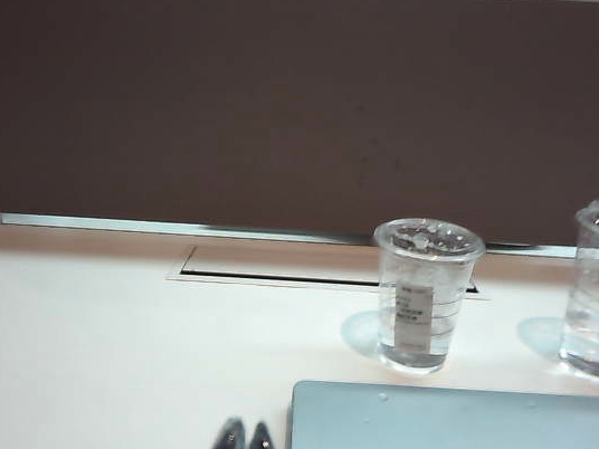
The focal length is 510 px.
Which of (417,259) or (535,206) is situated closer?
(417,259)

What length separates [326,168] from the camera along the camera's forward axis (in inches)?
28.44

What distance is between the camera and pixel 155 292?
23.27 inches

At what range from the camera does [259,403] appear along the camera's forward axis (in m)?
0.42

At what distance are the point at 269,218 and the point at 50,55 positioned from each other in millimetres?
363

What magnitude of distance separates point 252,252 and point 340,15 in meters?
0.33

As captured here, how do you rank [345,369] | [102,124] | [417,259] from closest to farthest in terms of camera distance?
1. [417,259]
2. [345,369]
3. [102,124]

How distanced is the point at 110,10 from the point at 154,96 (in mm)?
114

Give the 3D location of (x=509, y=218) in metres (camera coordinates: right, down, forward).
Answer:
(0.306, -0.009, 0.745)

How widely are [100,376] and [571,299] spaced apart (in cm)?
43.7

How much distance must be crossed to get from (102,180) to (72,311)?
25.6 cm

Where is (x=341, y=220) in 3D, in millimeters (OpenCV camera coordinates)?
(62, -6, 754)

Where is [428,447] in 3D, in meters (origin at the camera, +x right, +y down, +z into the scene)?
(0.090, 0.156, 0.353)

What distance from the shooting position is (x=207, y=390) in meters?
0.43

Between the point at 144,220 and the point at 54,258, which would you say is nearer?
the point at 54,258

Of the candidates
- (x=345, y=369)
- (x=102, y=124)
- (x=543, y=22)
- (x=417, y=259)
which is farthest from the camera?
(x=102, y=124)

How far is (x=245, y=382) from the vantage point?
44.1 centimetres

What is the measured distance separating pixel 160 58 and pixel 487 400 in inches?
21.92

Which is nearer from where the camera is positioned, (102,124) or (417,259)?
(417,259)

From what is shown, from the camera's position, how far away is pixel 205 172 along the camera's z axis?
731 mm

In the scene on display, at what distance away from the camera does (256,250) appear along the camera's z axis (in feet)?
2.39

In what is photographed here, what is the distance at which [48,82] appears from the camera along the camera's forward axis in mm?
687

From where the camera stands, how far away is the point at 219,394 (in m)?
0.42
